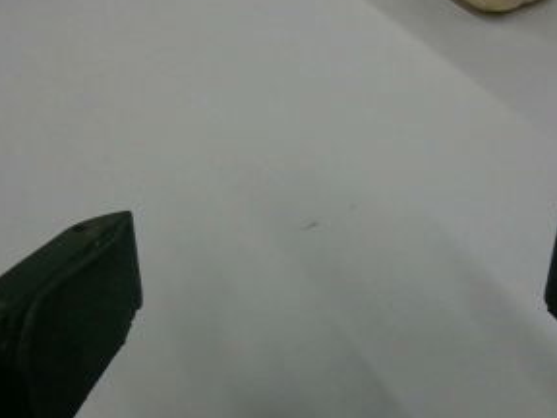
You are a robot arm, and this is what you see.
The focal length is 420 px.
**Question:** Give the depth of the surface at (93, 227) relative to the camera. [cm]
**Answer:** 8.3 cm.

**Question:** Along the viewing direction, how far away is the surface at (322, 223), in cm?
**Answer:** 16.5 cm.

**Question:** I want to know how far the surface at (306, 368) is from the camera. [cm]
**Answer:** 13.6 cm.

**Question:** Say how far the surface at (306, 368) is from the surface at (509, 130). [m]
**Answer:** 0.148 m.

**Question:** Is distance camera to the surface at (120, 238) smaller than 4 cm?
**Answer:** No.

